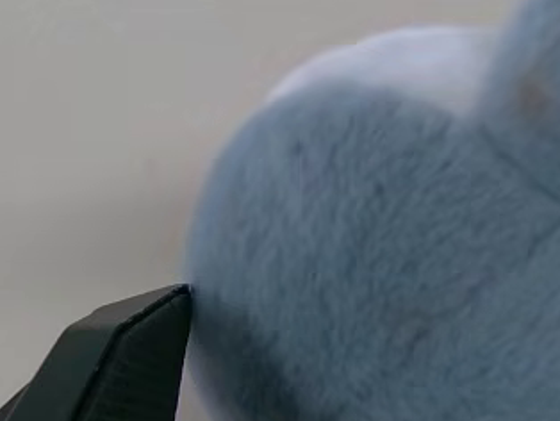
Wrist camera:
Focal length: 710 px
How far into the scene is the pale blue plush ball near (480, 297), counting from the camera?
a) 109 millimeters
b) 75 millimeters
b)
How far into the scene is the surface at (430, 154), counting from the camera?
a) 40 millimeters
b) 154 millimeters
c) 20 millimeters
d) 78 millimeters
d)
Could you work out the distance between the surface at (236, 339) and the pale blue plush ball near (480, 297)?
a) 61 millimeters
b) 33 millimeters
b)
Can you tell how far the surface at (236, 339) is from the camera?
a) 21 millimeters
b) 191 millimeters
c) 91 millimeters
d) 44 millimeters
c)
The surface at (485, 238) to the surface at (127, 382), how far?
a) 42 millimeters
b) 11 millimeters
c) 21 millimeters
a)
